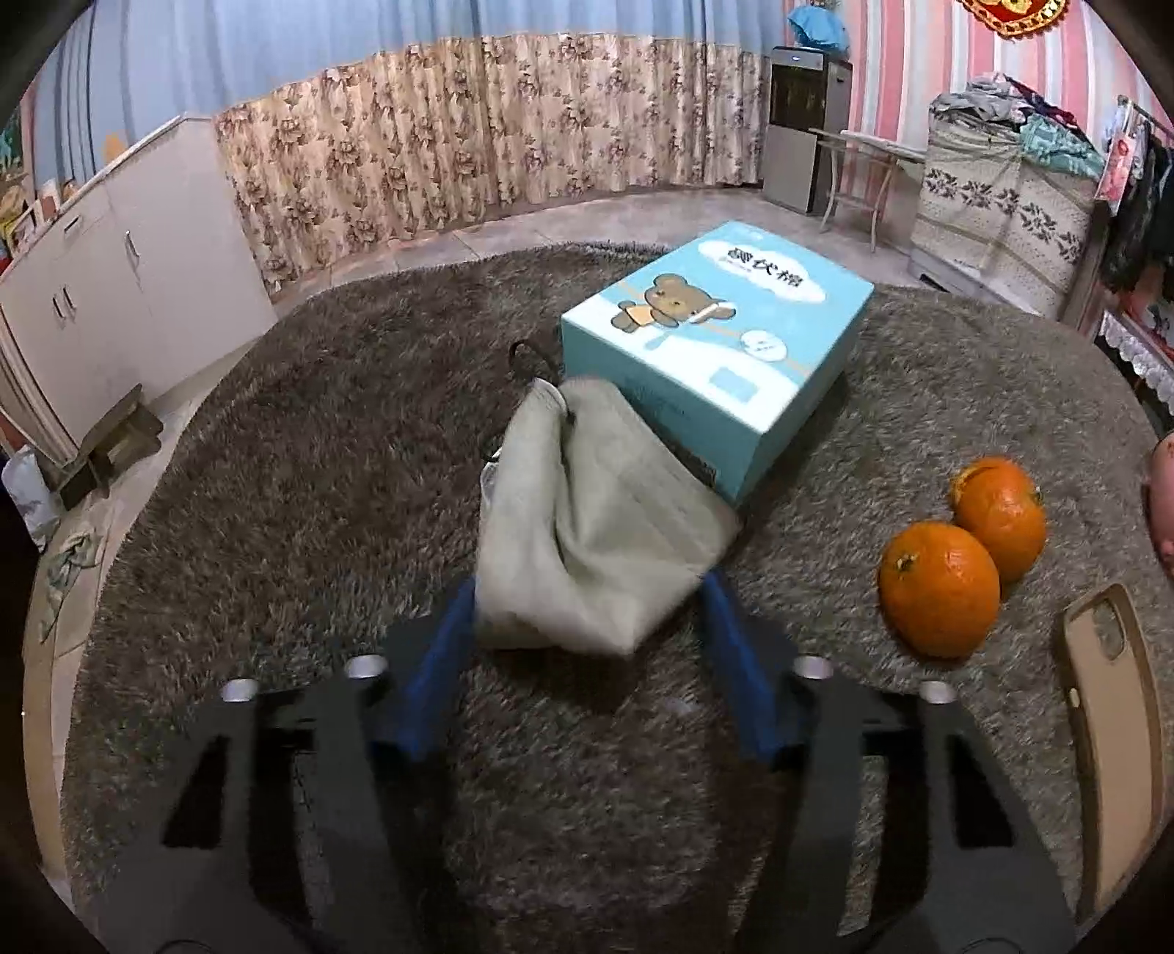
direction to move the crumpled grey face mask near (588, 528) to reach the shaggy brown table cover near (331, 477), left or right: left
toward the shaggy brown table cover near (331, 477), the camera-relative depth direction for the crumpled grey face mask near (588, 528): farther
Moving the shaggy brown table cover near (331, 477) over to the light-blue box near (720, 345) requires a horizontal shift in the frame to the right.
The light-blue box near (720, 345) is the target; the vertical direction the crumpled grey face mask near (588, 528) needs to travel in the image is up.
